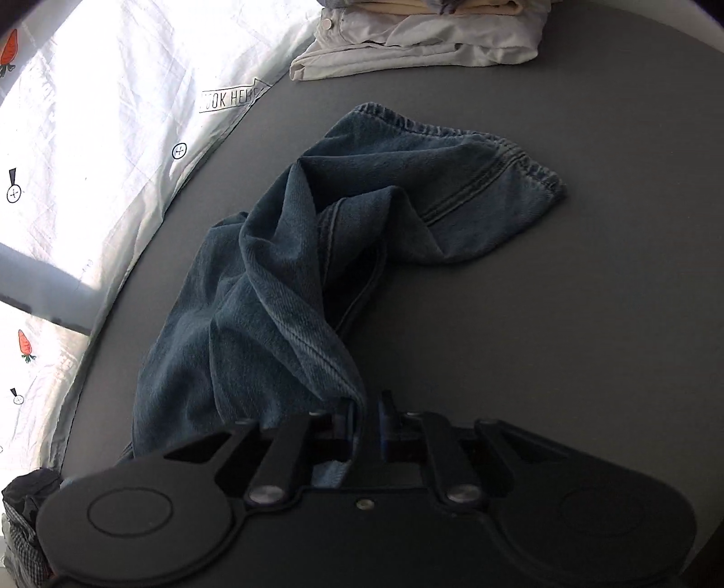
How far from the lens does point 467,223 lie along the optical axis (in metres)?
0.208

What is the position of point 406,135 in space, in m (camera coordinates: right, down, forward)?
(0.029, -0.135, 0.230)

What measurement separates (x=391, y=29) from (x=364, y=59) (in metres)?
0.056

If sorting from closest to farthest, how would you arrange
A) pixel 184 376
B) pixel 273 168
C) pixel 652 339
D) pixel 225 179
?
pixel 652 339, pixel 184 376, pixel 273 168, pixel 225 179

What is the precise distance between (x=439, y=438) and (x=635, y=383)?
142 mm

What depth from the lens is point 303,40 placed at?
17.08 inches

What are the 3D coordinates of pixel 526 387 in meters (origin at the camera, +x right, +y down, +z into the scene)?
(0.087, 0.041, 0.168)

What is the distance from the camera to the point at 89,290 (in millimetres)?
416

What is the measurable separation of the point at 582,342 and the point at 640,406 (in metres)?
0.052

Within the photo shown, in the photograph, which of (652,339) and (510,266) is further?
(510,266)

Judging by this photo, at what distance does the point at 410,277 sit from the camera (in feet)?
0.729

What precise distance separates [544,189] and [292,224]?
15.8 centimetres

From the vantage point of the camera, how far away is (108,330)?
0.437 meters

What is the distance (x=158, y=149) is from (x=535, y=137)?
50.3 centimetres

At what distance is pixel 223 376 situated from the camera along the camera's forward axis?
16.4 centimetres

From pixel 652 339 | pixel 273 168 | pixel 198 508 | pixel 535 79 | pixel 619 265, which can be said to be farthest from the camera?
pixel 273 168

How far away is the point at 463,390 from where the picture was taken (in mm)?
184

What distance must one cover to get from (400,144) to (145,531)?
25.9 cm

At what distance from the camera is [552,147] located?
8.00 inches

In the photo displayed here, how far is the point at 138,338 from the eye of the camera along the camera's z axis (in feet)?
1.222

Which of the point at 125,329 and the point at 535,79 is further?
the point at 125,329

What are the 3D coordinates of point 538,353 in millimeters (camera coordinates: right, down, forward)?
(95, 22, 171)

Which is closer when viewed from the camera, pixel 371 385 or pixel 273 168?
pixel 371 385
